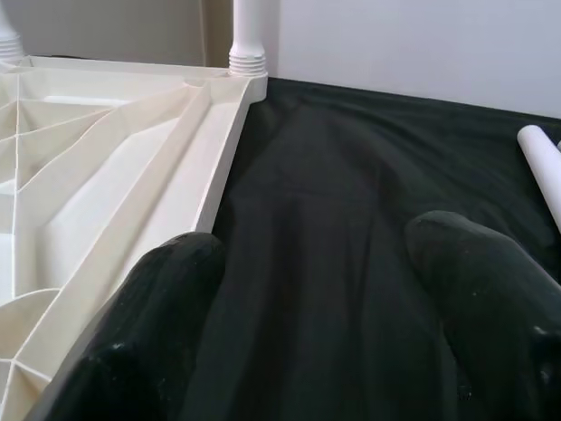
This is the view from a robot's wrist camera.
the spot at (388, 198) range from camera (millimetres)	323
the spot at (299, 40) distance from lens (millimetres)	528
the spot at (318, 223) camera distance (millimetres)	291
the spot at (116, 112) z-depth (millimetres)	361
